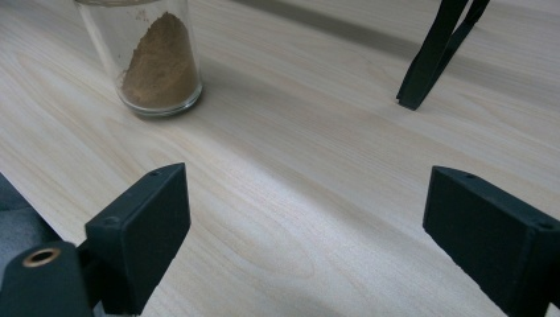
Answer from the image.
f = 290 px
distance from camera to the spot at pixel (68, 99)? A rough figure will do.
From the viewpoint of this photo, the spot at pixel (68, 99) is 193 millimeters away.
distance from camera to the spot at pixel (370, 57)? A rough figure will do.
From the viewpoint of this photo, the spot at pixel (370, 57) is 237 millimeters away.
distance from camera to the spot at pixel (309, 270)? A rough figure will do.
From the viewpoint of this photo, the spot at pixel (309, 270) is 119 millimeters away.
distance from camera to the spot at pixel (472, 122)? A rough figure will do.
From the viewpoint of this photo, the spot at pixel (472, 122) is 184 millimeters away.
distance from camera to the spot at pixel (407, 238)? A rough figure will do.
From the viewpoint of this photo, the spot at pixel (407, 238) is 129 millimeters away.
distance from camera to the spot at pixel (278, 126)? A rough figure will do.
From the viewpoint of this photo, the spot at pixel (278, 126) is 178 millimeters away.
Straight-line distance, the spot at pixel (309, 270) to the spot at pixel (472, 122)? A rough figure will do.
In the real scene, the spot at pixel (309, 270) and the spot at pixel (472, 122) are separated by 147 millimeters, point to point.
